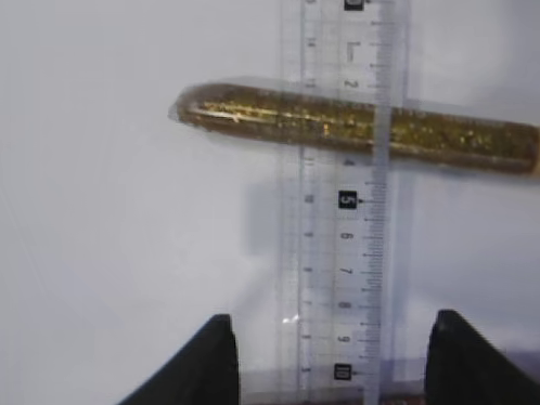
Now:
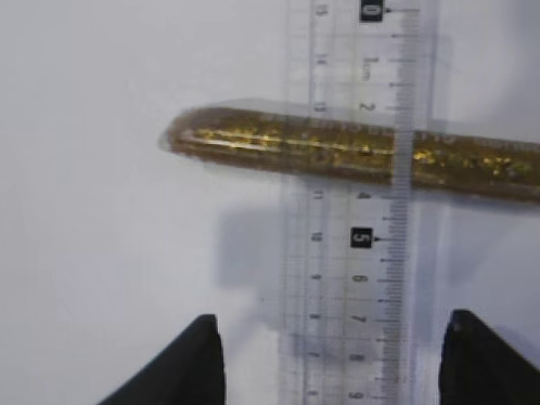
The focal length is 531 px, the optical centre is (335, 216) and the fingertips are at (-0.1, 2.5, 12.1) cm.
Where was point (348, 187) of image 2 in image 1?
[336, 156]
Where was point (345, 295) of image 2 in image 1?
[334, 250]
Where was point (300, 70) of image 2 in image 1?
[292, 51]
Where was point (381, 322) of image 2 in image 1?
[365, 274]
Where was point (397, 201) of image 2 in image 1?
[377, 168]
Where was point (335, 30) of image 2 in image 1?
[323, 17]
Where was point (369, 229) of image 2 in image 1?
[354, 192]
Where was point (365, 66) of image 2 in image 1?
[349, 49]
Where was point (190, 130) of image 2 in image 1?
[196, 103]
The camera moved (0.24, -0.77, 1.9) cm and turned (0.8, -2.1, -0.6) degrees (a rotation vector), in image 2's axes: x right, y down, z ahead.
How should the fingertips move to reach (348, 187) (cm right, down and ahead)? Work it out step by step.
Match in image 1: (336, 156)
Lens distortion: small, but there's too little parallax to triangulate reliably
Depth by eye ≈ 12.4 cm
Right of the camera = (x - centre x) × depth / focal length = (348 - 335) × 12.4 / 531 = 0.3 cm
Down from the camera = (y - centre y) × depth / focal length = (187 - 216) × 12.4 / 531 = -0.7 cm
From the fingertips = (right, down, depth) - fingertips = (0.3, -0.7, 12.4) - (-0.1, 2.5, 12.1) = (0.4, -3.2, 0.3) cm
Between the fingers? no
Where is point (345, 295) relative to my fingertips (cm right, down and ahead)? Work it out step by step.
Match in image 1: (334, 250)
Lens distortion: small
Without the rotation = (334, 250) rotated by (-0.8, 2.1, 0.6) degrees = (353, 258)
Disparity in y = 258 - 295 = -37 px
Pixels from centre = 258 - 216 = 42 px
Depth = (focal length × move down - pixels from centre × move ahead) / disparity = (531 × (-0.77) - 42 × 1.9) / (-37) = (-408.87 - 79.8) / (-37) = -488.67 / (-37) = 13.2 cm
Right of the camera = (x - centre x) × depth / focal length = (345 - 335) × 13.2 / 531 = 0.2 cm
Down from the camera = (y - centre y) × depth / focal length = (295 - 216) × 13.2 / 531 = 2.0 cm
From the fingertips = (right, down, depth) - fingertips = (0.2, 2.0, 13.2) - (-0.1, 2.5, 12.1) = (0.3, -0.5, 1.1) cm
Between the fingers? maybe
